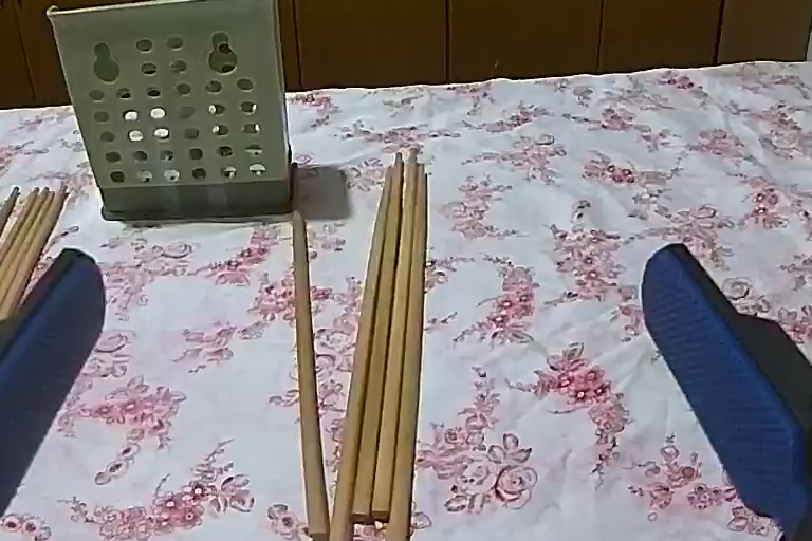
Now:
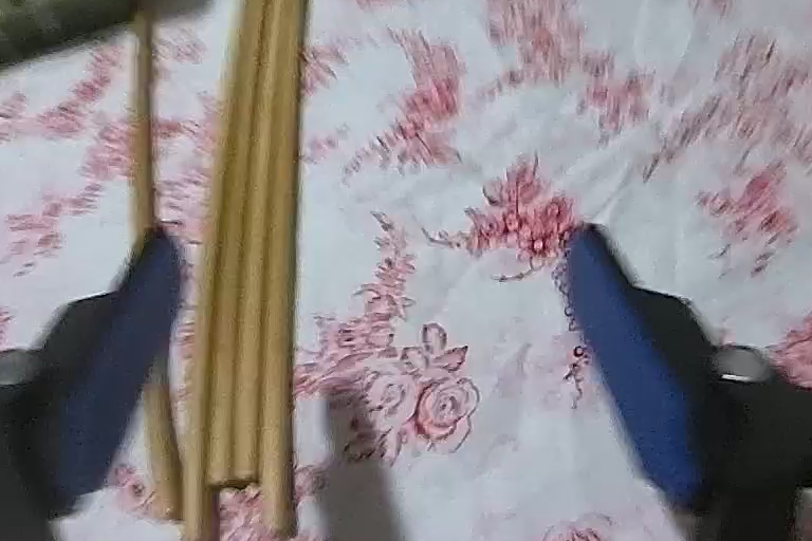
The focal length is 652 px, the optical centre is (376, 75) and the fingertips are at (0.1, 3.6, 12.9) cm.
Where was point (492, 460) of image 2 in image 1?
[543, 516]
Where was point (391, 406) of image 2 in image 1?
[480, 479]
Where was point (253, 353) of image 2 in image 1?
[389, 439]
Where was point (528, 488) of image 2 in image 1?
[564, 535]
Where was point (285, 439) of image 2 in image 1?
[407, 493]
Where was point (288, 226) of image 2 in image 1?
[415, 368]
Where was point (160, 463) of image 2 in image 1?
[314, 504]
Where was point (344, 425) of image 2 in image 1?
[447, 488]
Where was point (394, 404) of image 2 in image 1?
[482, 478]
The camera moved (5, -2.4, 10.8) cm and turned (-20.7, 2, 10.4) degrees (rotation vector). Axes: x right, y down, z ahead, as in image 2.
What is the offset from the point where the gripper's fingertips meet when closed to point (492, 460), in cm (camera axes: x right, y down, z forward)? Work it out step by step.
In image 1: (543, 516)
Lens distortion: too large to triangulate
Depth ≈ 14.2 cm
Right of the camera ≈ 2.9 cm
Down from the camera ≈ 9.7 cm
From the fingertips = (right, down, depth) − fingertips = (2.9, 9.7, 14.2) − (0.1, 3.6, 12.9) = (2.8, 6.1, 1.3) cm
Between the fingers? no
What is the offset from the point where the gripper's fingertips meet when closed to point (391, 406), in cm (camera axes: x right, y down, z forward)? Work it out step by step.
In image 1: (480, 479)
Lens distortion: too large to triangulate
Depth ≈ 15.7 cm
Right of the camera ≈ 0.4 cm
Down from the camera ≈ 8.8 cm
From the fingertips = (right, down, depth) − fingertips = (0.4, 8.8, 15.7) − (0.1, 3.6, 12.9) = (0.3, 5.2, 2.8) cm
Between the fingers? no
